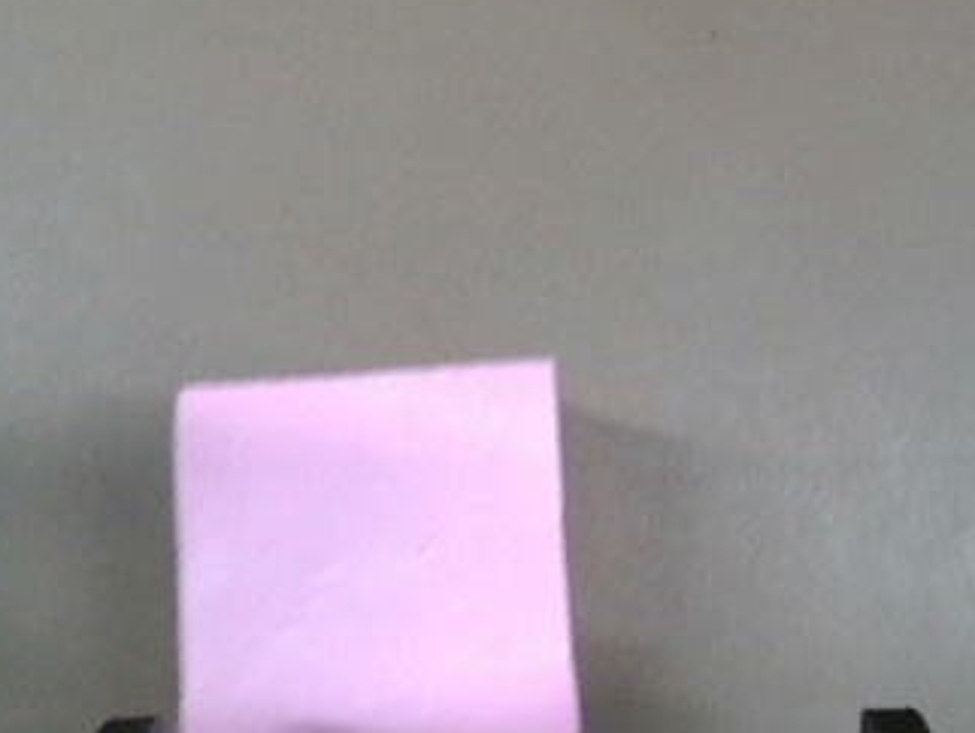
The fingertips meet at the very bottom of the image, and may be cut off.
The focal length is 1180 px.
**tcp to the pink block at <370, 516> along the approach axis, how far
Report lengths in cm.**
about 2.2 cm

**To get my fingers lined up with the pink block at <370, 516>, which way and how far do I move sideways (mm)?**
left by 24 mm

